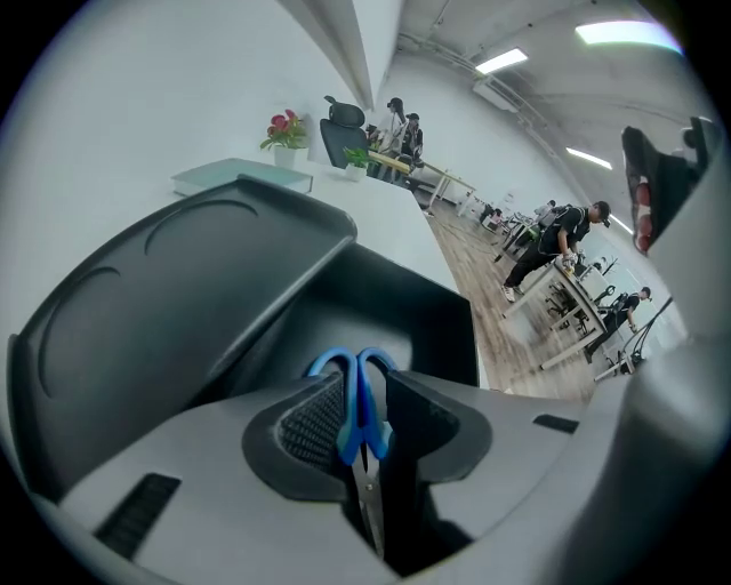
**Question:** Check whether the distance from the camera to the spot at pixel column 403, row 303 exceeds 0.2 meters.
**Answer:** No.

